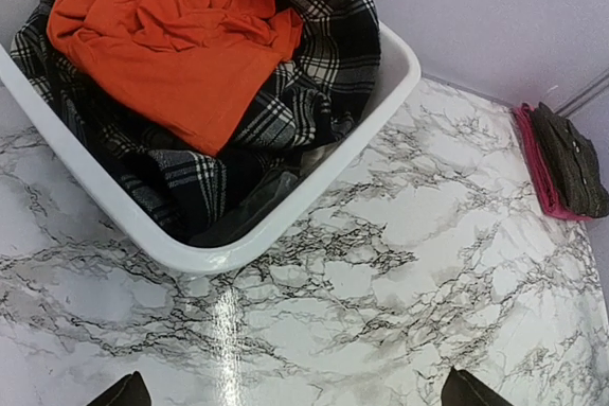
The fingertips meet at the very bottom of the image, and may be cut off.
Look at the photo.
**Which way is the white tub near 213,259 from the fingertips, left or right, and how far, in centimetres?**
3.7 centimetres left.

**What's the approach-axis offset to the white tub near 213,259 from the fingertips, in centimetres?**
7.2 centimetres.

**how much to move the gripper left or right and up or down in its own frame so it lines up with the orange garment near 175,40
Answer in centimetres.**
8.8 centimetres left / 10.5 centimetres up.

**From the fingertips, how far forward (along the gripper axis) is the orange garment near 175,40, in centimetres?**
20.1 centimetres.

